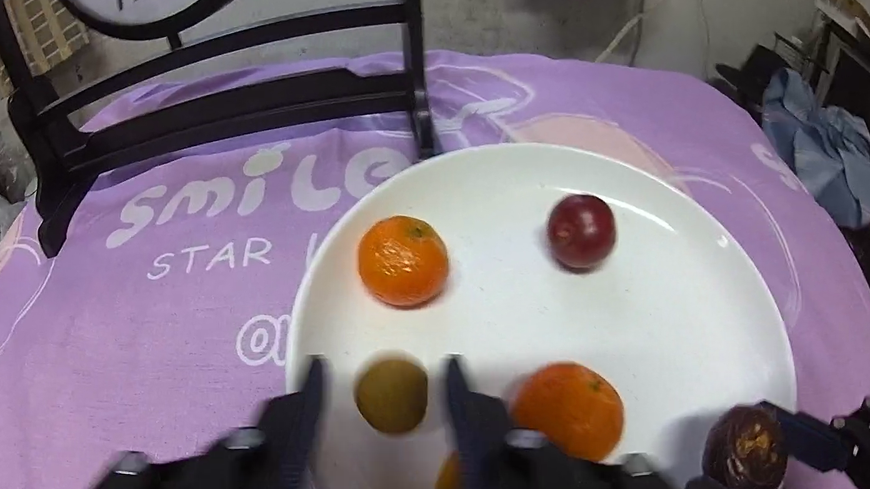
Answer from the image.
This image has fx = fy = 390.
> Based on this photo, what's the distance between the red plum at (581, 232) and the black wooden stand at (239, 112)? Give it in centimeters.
Around 25 cm
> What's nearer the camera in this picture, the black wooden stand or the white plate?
The white plate
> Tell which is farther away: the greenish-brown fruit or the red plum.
The red plum
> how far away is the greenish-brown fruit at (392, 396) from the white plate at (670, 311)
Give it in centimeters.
Around 16 cm
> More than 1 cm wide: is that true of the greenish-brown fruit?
Yes
